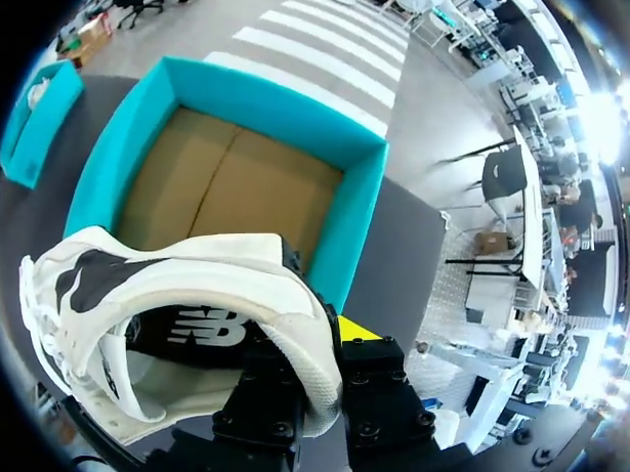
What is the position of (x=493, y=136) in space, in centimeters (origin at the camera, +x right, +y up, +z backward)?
(262.3, 150.3, -212.8)

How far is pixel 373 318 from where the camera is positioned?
41.0 cm

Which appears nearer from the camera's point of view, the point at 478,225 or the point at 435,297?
the point at 435,297

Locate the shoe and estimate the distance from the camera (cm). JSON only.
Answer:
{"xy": [189, 284], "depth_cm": 6.4}

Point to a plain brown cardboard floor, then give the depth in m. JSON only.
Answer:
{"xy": [229, 182], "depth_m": 0.330}

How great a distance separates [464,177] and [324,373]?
2287mm

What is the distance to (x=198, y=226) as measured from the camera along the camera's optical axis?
12.23 inches

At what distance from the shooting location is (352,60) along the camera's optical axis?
1.370 metres

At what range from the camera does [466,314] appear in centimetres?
162.9

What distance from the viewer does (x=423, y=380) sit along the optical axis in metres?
1.430

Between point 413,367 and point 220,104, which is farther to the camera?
point 413,367

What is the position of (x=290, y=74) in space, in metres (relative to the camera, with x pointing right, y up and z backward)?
(-0.187, 1.134, -1.197)

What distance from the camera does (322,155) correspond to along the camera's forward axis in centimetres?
36.2

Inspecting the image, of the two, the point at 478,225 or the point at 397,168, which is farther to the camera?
the point at 478,225

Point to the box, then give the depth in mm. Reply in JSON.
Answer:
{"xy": [357, 227], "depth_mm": 263}

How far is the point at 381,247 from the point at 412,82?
2.117m

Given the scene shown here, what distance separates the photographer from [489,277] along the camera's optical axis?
145.9 cm

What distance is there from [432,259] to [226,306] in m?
0.515

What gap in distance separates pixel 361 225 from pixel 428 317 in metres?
1.600

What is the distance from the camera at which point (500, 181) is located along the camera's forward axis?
1.010 m
